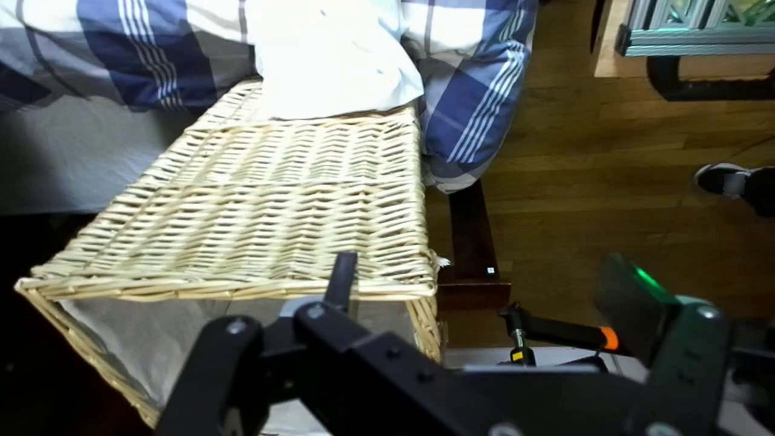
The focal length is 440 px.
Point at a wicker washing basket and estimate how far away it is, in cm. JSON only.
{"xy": [264, 195], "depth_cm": 47.6}
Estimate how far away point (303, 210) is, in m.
0.453
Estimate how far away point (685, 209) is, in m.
1.641
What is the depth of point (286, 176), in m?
0.503
